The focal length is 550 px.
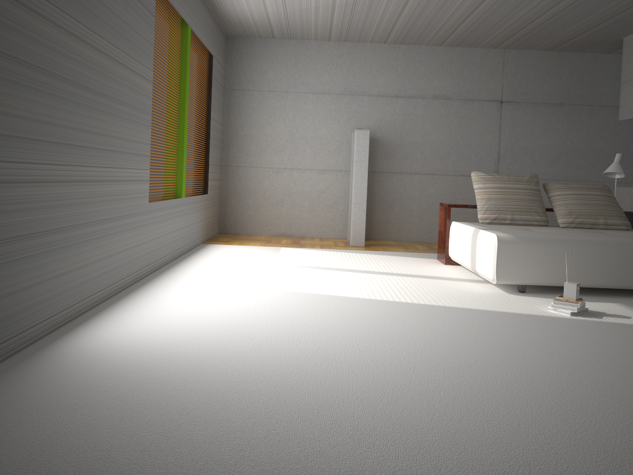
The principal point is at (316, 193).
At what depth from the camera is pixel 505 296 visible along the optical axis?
4716mm

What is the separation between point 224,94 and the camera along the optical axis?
872 centimetres

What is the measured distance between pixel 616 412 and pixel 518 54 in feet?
24.3

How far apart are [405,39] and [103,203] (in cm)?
592

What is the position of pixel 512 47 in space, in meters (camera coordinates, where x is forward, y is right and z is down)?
(8.64, 3.09, -2.30)

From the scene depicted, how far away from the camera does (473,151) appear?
8777 mm

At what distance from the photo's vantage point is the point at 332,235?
880 centimetres

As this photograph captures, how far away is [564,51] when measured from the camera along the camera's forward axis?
869 centimetres

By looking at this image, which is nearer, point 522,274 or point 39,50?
point 39,50

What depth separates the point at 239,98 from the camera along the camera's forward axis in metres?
8.72

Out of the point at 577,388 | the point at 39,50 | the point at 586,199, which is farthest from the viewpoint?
the point at 586,199

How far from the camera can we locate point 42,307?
9.84 ft

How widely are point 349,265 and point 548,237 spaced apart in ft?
7.01

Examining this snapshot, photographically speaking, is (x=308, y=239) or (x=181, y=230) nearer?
(x=181, y=230)

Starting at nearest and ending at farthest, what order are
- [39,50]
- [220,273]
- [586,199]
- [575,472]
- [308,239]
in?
[575,472] → [39,50] → [220,273] → [586,199] → [308,239]

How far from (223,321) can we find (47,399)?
1380 millimetres

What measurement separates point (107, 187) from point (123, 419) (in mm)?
2160

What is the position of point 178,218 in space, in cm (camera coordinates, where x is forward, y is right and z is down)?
(601, -152, 27)

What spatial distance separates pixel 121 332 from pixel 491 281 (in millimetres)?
3234

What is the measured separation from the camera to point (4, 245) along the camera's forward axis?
8.52 ft

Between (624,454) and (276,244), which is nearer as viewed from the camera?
(624,454)

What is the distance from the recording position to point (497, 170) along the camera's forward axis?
8.79 m

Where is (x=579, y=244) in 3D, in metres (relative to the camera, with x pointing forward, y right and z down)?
(4.82, 2.32, 0.45)
